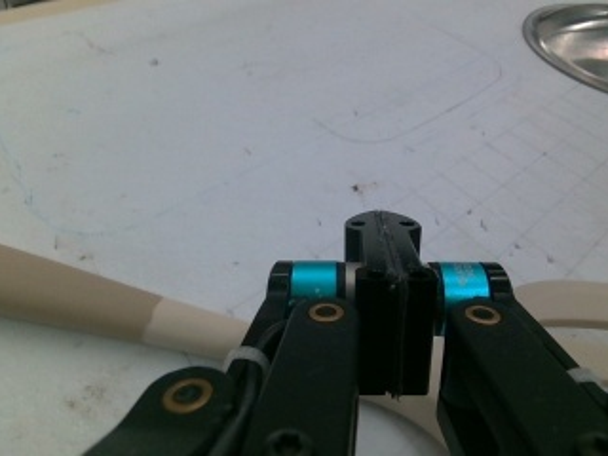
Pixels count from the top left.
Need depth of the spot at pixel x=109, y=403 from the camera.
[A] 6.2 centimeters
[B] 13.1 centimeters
[B] 13.1 centimeters
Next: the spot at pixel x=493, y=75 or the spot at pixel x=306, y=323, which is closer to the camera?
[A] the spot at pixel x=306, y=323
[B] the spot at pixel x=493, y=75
[A] the spot at pixel x=306, y=323
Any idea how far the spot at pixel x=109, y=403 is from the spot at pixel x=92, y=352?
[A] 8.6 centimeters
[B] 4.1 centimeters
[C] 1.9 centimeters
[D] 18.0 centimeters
[C] 1.9 centimeters
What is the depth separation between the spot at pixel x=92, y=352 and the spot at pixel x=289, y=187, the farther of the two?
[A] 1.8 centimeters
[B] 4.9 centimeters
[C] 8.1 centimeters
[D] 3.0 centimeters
[B] 4.9 centimeters
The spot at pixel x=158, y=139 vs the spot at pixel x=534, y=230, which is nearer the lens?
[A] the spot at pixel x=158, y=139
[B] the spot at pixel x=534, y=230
[B] the spot at pixel x=534, y=230
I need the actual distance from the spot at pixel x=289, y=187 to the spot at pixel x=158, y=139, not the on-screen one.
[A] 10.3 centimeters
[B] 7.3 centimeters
[B] 7.3 centimeters
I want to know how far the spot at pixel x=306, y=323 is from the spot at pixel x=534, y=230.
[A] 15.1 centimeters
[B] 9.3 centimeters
[A] 15.1 centimeters
